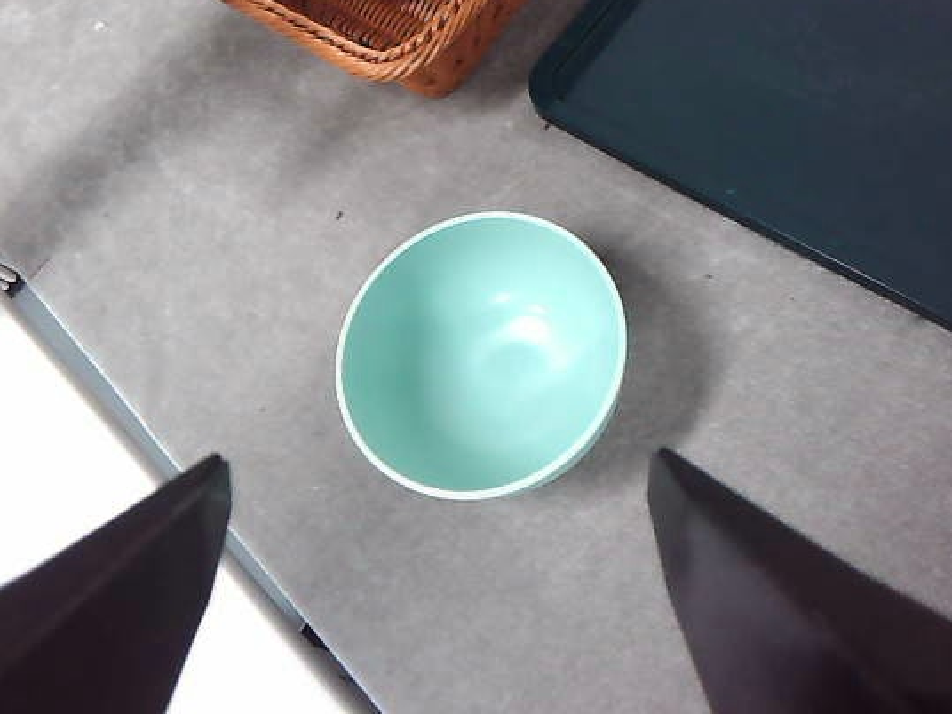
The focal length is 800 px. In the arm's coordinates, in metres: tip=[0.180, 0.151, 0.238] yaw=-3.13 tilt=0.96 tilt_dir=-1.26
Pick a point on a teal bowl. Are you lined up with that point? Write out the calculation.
Teal bowl: pixel (483, 352)
Spot straight below the gripper: (664, 642)
Gap right in the image ≈ -0.064 m
Gap up in the image ≈ 0.124 m
Image right, in the arm's axes = (cos(yaw), sin(yaw)) = (cos(-3.13), sin(-3.13)) = (-1.000, -0.012)
Image up, in the arm's axes = (-sin(yaw), cos(yaw)) = (0.012, -1.000)
Move = gap right × image right + gap up × image up = -0.064 × (-1.000, -0.012) + 0.124 × (0.012, -1.000) = (0.065, -0.123) m
Goal = tip + move = (0.180, 0.151) + (0.065, -0.123) = (0.245, 0.028) m
Distance to move = √(0.065² + (-0.123)²) = 0.139 m
Lined up (within 0.02 m)? 0.139 ≥ 0.02, so no
